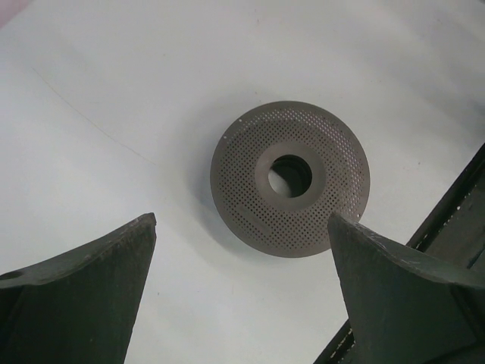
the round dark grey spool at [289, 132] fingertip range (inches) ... 9.7
